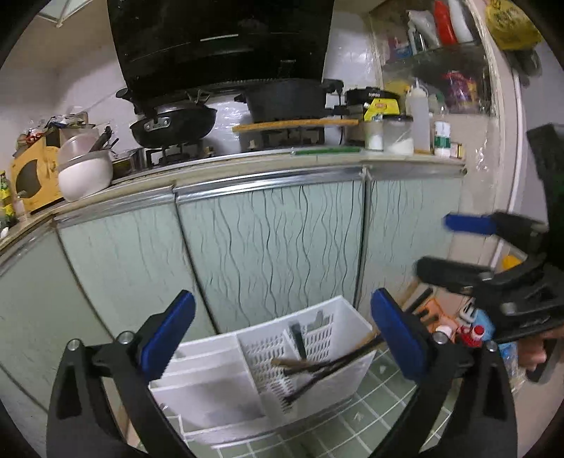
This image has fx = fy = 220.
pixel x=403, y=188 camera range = 50.6 centimetres
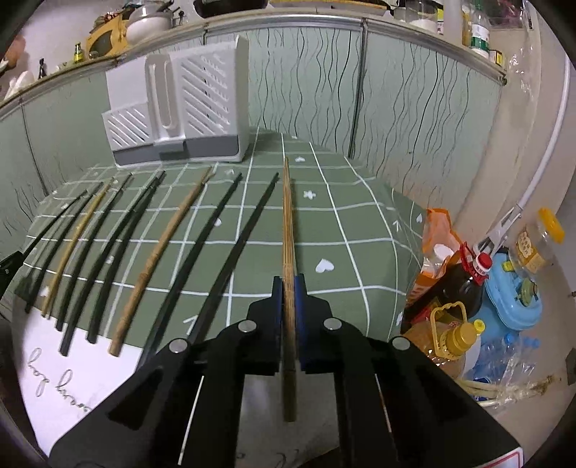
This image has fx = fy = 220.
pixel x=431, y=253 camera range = 50.1 centimetres
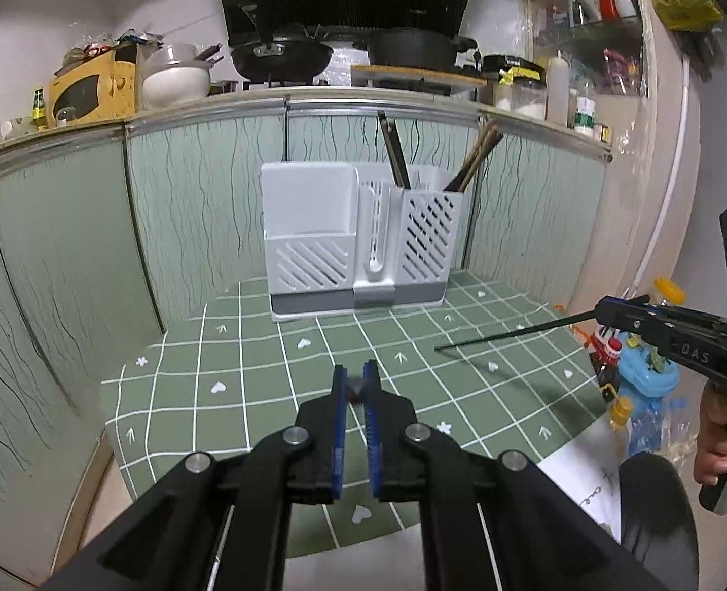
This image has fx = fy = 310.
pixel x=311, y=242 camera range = 34.0 centimetres
